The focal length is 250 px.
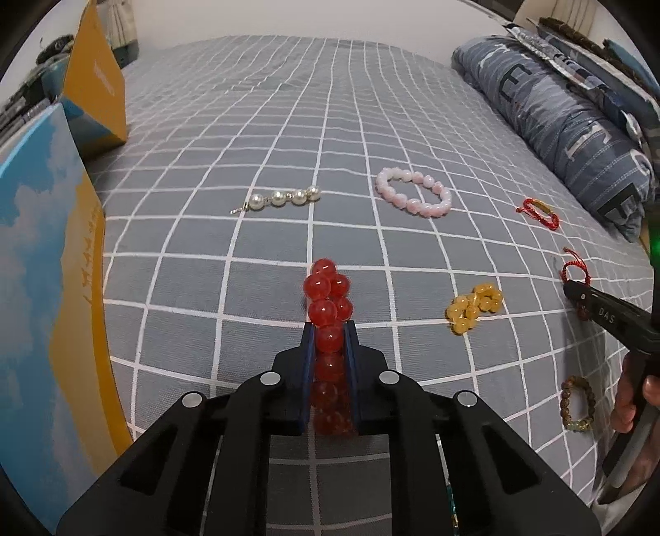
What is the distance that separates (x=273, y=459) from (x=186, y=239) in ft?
0.471

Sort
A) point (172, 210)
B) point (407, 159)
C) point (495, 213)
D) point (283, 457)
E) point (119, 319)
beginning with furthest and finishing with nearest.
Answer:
point (407, 159) > point (495, 213) > point (172, 210) > point (119, 319) > point (283, 457)

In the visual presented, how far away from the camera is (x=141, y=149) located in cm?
22.3

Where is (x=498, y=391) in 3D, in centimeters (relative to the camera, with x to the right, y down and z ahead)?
(10.9, 7.8, 12.2)

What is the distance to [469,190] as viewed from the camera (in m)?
0.244

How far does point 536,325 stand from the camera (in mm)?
152

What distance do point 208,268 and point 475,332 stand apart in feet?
0.575

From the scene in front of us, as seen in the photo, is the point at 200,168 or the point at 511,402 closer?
the point at 511,402

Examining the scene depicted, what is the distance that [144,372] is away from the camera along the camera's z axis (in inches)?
4.11

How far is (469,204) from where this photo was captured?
22.4cm

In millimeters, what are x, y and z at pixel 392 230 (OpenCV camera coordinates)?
(48, -30, 182)

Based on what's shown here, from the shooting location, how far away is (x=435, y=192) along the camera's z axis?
22.5cm

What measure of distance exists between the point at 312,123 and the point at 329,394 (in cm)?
31.4

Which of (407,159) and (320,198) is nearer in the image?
(320,198)

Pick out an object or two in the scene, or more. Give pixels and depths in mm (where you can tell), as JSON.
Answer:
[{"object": "pearl pin", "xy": [283, 199], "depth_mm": 180}, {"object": "boxes", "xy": [41, 268]}, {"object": "red bead bracelet", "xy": [327, 302]}, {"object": "grey sheet", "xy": [247, 289], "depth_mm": 139}]

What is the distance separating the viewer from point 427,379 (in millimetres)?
124

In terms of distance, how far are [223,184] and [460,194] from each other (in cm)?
23.2

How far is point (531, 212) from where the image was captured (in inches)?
9.64
